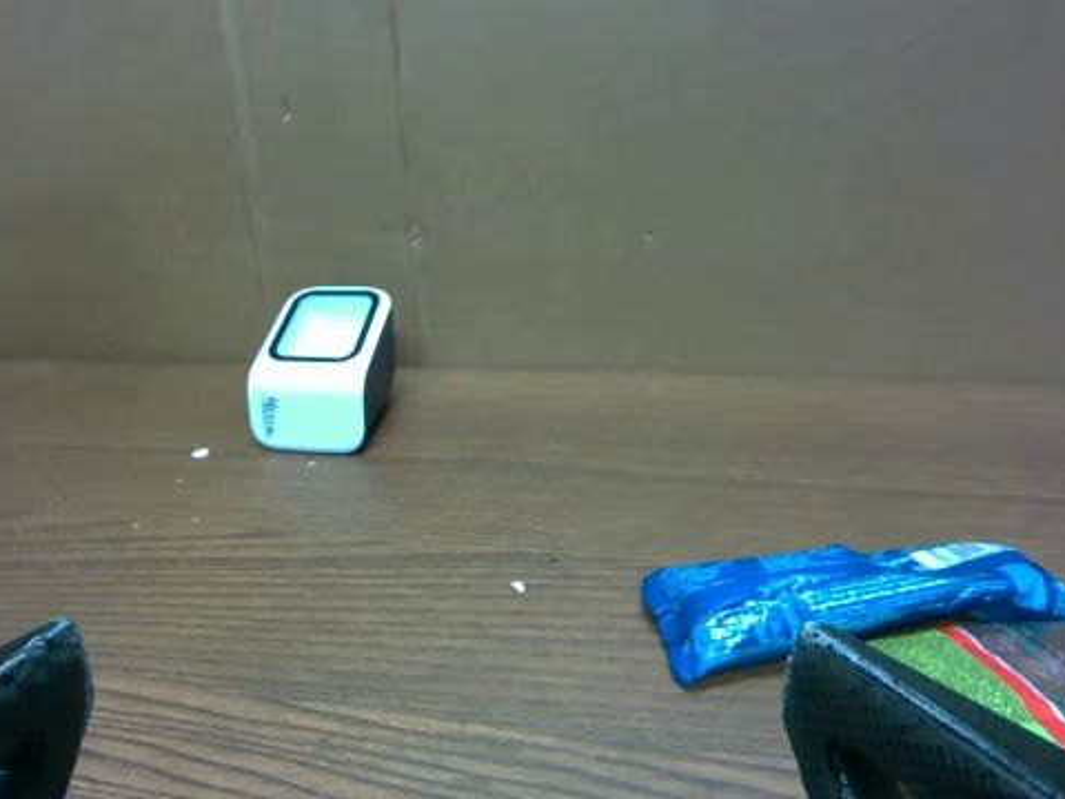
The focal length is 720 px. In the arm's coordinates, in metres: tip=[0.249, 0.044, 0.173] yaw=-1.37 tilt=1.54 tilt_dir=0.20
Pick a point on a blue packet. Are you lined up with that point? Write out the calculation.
Blue packet: at (733, 609)
Where the gripper would land if lowered vertically: below the picture
Offset right in the picture: about 0.122 m
Offset up in the picture: about 0.176 m
Picture right, in the arm's axes = (cos(yaw), sin(yaw)) = (cos(-1.37), sin(-1.37)) = (0.199, -0.980)
Picture up, in the arm's axes = (-sin(yaw), cos(yaw)) = (0.980, 0.199)
Move = offset right * picture right + offset up * picture up = 0.122 * (0.199, -0.980) + 0.176 * (0.980, 0.199) = (0.197, -0.085) m
New position = tip + move = (0.249, 0.044) + (0.197, -0.085) = (0.446, -0.041) m
Distance to move = sqrt(0.197^2 + (-0.085)^2) = 0.215 m
Lined up (within 0.02 m)? 0.215 >= 0.02, so no
